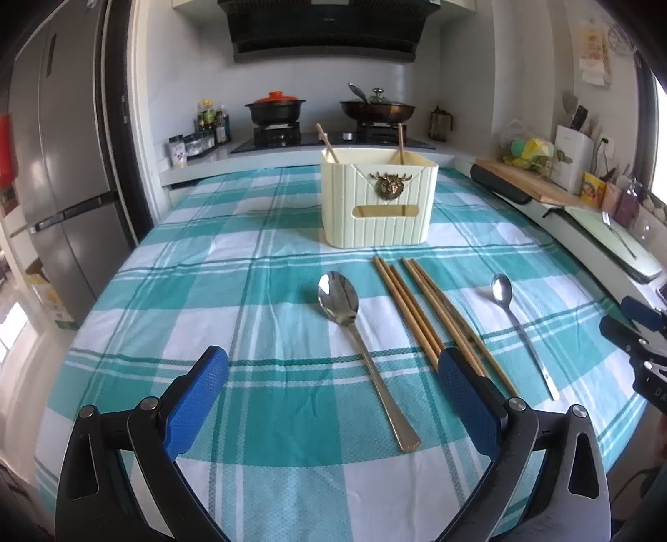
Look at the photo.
* **the surface at (218,148) distance from viewpoint:** 95.9 cm
* **the surface at (206,389) distance from viewpoint:** 8.8 cm
* **the surface at (264,151) z-depth:** 75.1 cm
* **the surface at (479,216) range from camera:** 47.0 cm
* **direct distance the surface at (175,92)–the surface at (264,151):** 52.2 cm
